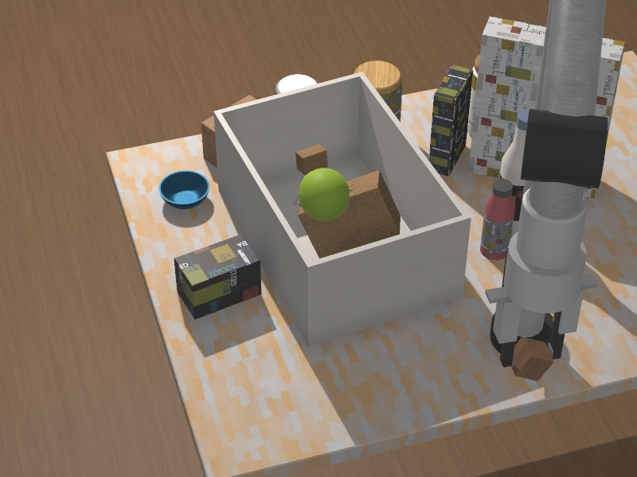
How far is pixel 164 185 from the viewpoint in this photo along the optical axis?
235.4 centimetres

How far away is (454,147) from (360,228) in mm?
275

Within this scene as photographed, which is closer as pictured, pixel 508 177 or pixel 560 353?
pixel 560 353

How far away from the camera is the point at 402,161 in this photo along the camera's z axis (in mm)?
2253

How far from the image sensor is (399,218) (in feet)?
7.333

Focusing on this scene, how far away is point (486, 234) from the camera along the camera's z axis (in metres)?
2.234

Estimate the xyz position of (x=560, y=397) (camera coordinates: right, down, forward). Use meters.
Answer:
(0.350, 0.230, 2.063)

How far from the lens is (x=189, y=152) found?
244.8cm

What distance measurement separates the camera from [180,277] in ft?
7.083

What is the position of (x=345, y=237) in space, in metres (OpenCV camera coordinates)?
(0.041, -0.002, 2.212)

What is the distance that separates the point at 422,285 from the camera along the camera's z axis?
2.143 m

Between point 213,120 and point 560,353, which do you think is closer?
point 560,353

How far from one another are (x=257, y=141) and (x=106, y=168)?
1.129 metres

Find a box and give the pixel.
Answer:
(357, 219)

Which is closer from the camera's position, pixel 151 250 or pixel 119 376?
pixel 151 250

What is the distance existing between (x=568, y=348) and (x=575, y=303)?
0.536 metres

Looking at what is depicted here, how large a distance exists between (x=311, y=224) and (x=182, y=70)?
5.073 feet

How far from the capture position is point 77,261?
3.158 meters
